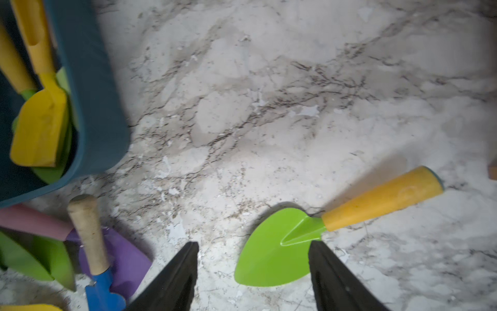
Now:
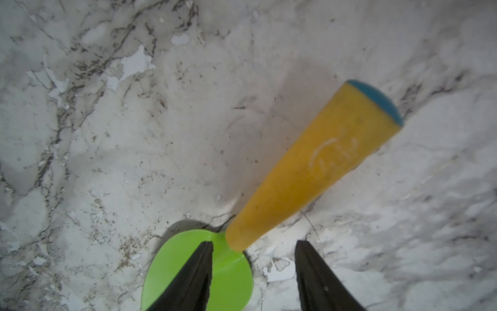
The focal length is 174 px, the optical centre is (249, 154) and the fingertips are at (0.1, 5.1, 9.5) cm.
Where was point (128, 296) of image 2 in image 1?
[222, 240]
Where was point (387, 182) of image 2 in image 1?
[416, 224]
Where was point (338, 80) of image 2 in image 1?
[407, 162]
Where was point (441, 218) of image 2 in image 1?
[440, 256]
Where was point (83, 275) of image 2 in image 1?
[199, 213]
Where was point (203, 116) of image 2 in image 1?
[332, 150]
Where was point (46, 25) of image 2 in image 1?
[272, 74]
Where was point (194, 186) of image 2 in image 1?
[308, 184]
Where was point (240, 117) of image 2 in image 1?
[351, 158]
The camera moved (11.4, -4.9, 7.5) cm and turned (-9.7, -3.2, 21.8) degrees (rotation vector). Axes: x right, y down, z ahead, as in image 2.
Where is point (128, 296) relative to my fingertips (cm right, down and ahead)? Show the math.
Same point in image 1: (222, 240)
Lens distortion: small
Without the rotation = (222, 240) rotated by (9.7, 3.2, -21.8) degrees = (259, 208)
Disparity in x = 259 - 128 = 131 px
Pixels from centre = 259 - 249 = 10 px
Depth = (focal length * move right - pixels from centre * move ahead) / disparity = (174 * 11.4 - 10 * 7.5) / 131 = (1983.6 - 75) / 131 = 1908.6 / 131 = 14.6 cm
Right of the camera ~ -10.2 cm
Down from the camera ~ 11.1 cm
Offset = (right, down, depth) - fingertips = (-10.2, 11.1, 14.6) - (0.1, 5.1, 9.5) = (-10.3, 6.0, 5.1) cm
Between the fingers? no
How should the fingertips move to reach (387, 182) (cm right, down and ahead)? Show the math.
Same point in image 1: (416, 224)
Lens distortion: small, but non-square pixels can throw off triangulation
Estimated depth ~ 10.2 cm
Right of the camera = (x - centre x) * depth / focal length = (387 - 249) * 10.2 / 174 = 8.1 cm
Down from the camera = (y - centre y) * depth / focal length = (182 - 154) * 10.2 / 174 = 1.6 cm
Offset = (right, down, depth) - fingertips = (8.1, 1.6, 10.2) - (0.1, 5.1, 9.5) = (8.0, -3.5, 0.7) cm
Between the fingers? no
